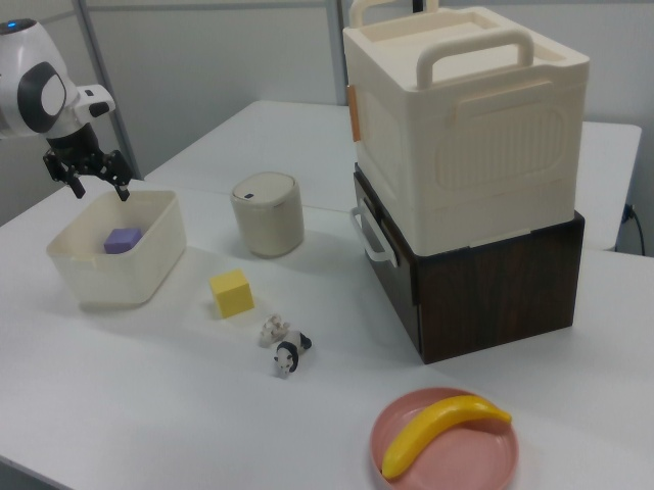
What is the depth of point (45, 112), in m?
0.89
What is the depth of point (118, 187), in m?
1.12
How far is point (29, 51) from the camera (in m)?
0.90
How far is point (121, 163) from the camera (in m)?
1.09
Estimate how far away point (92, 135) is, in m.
1.06
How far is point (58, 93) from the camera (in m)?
0.92
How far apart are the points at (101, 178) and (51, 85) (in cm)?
22.7
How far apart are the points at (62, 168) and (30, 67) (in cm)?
28.4
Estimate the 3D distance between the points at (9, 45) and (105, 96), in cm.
17.3
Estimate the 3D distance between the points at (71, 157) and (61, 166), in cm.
10.4
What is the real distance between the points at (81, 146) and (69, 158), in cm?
3.0
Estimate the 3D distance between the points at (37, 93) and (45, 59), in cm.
7.9
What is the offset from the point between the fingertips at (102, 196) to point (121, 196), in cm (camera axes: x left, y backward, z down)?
-4.4, 2.8, 0.2
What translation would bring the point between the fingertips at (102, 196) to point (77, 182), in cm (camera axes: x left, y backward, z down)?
4.4, 0.9, -2.6
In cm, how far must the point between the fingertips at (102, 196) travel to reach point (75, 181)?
5.5
